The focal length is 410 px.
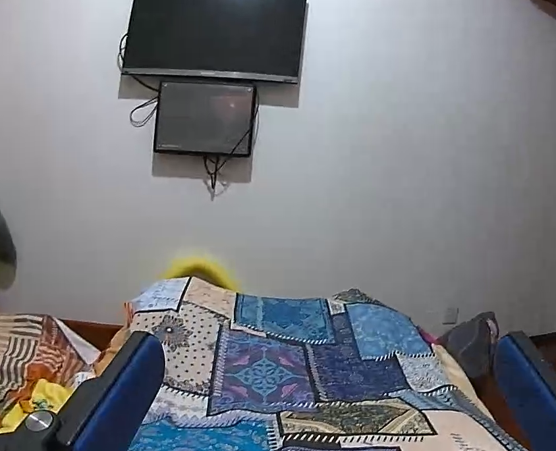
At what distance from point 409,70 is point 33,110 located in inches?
66.01

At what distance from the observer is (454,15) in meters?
1.59

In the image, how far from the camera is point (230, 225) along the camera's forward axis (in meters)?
1.67

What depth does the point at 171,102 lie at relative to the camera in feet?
4.90

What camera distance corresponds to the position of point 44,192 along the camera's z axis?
5.124 feet

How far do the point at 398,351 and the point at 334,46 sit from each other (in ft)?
4.14

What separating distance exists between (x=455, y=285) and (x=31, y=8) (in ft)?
8.00

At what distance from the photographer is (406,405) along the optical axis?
2.125ft

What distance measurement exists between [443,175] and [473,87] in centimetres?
45.7

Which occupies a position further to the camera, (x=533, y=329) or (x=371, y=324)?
(x=533, y=329)

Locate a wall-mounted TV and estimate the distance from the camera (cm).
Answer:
[214, 28], 145.8 cm

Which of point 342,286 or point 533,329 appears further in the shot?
point 533,329

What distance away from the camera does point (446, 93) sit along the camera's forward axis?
5.441ft

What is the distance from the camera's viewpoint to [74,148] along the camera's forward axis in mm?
1550

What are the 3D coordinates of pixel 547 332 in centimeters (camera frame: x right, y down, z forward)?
(158.7, 65.9, 197.2)

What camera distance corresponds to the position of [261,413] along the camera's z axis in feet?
2.07

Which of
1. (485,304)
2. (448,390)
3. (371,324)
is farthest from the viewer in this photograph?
(485,304)

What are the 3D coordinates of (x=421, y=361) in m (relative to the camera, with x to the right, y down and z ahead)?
(0.328, 0.320, 0.868)
